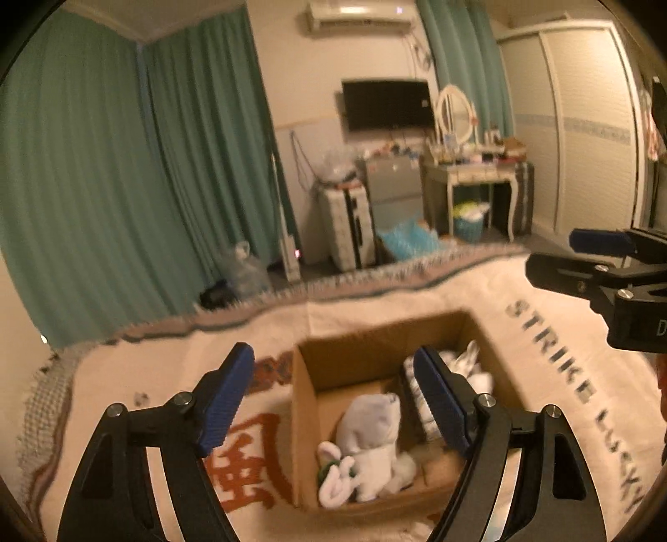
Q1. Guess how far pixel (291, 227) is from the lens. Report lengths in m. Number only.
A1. 2.06

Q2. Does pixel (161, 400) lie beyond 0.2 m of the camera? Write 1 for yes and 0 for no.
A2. 1

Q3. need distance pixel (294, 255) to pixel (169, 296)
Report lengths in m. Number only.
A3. 1.02

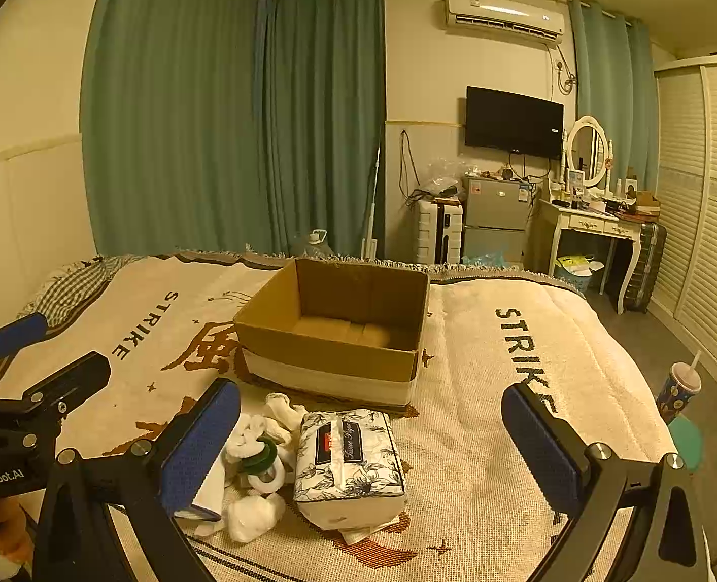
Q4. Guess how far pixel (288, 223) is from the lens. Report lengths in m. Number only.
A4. 2.41

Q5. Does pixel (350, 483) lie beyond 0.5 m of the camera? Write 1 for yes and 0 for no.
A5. 0

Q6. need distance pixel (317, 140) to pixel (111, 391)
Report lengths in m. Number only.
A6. 2.16

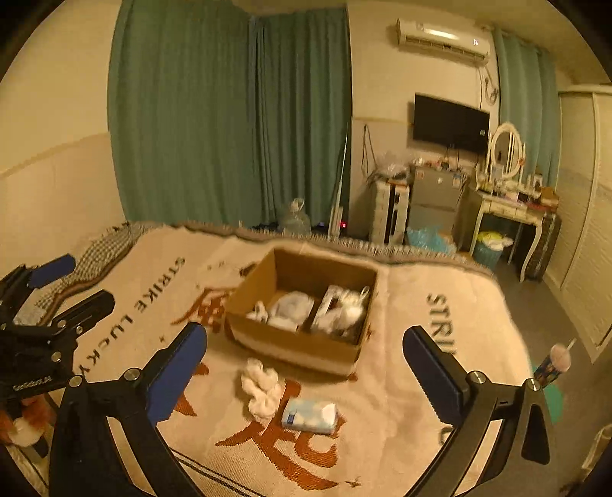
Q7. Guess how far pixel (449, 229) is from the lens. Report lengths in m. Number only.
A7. 1.67

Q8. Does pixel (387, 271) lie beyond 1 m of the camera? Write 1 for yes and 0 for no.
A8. 0

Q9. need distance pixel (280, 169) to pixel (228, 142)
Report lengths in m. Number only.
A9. 0.68

